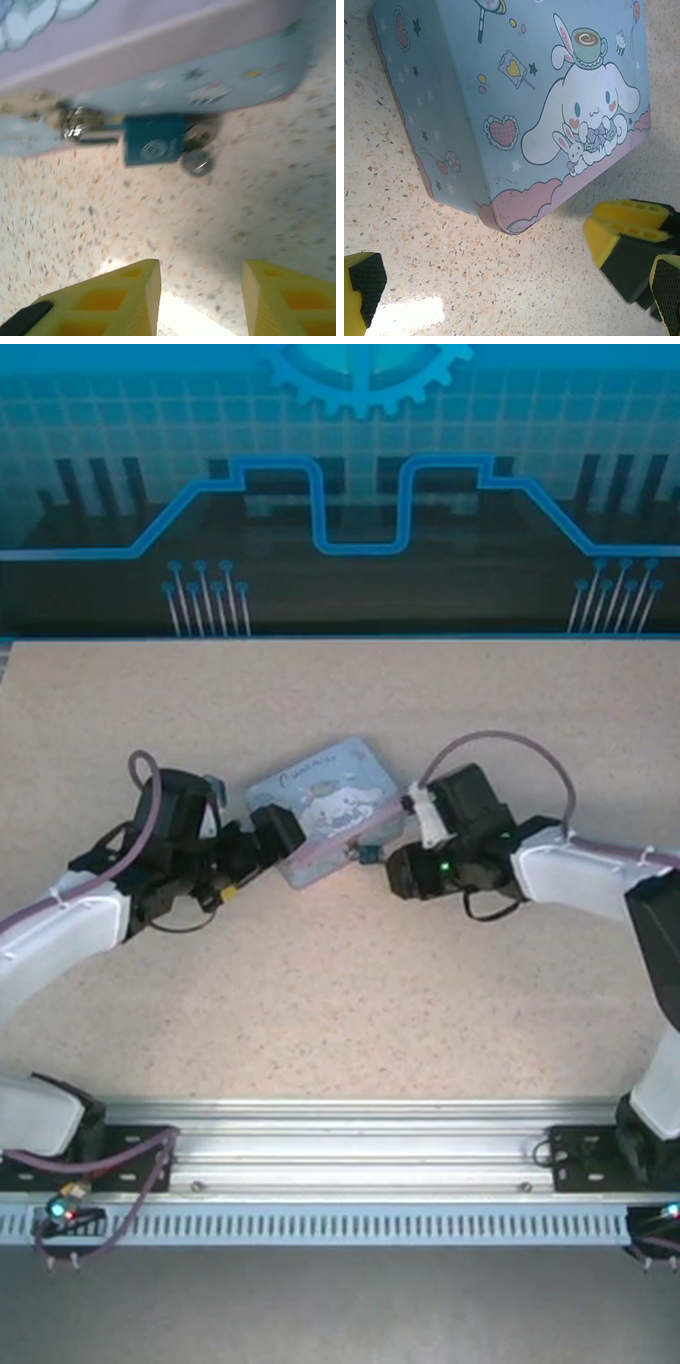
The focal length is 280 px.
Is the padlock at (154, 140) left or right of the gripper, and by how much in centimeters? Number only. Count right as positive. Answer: -1.9
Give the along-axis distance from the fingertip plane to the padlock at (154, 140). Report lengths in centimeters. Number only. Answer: 3.8
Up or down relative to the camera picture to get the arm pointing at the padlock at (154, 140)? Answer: up
